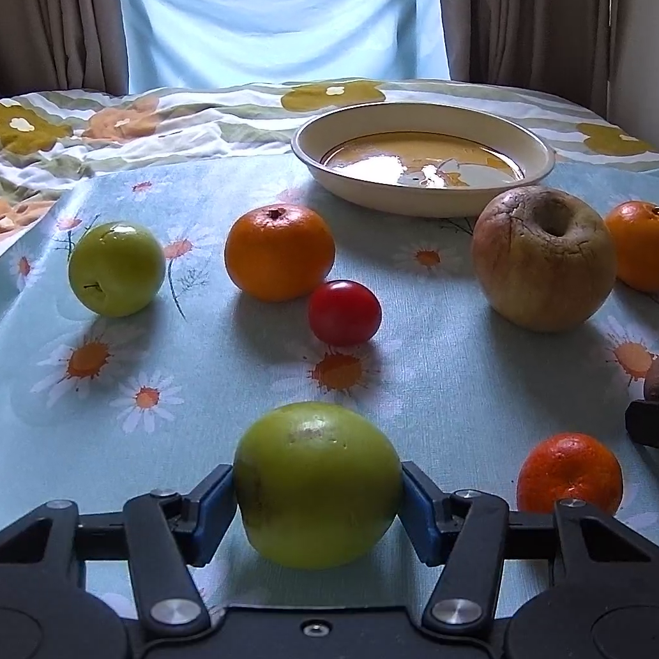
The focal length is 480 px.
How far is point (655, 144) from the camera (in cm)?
97.3
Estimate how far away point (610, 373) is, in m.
0.199
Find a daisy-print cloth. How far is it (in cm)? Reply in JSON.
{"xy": [37, 398], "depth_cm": 21.6}
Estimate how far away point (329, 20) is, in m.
1.284
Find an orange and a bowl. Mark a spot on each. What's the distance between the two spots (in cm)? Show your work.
Orange: pixel (279, 251), depth ≈ 22.5 cm
Bowl: pixel (403, 158), depth ≈ 35.7 cm
Offset across the image ≈ 14.4 cm
Depth offset = 35.7 − 22.5 = 13.2 cm
Total distance = √(offset across the image² + depth offset²) = √(14.4² + 13.2²) = 19.5 cm
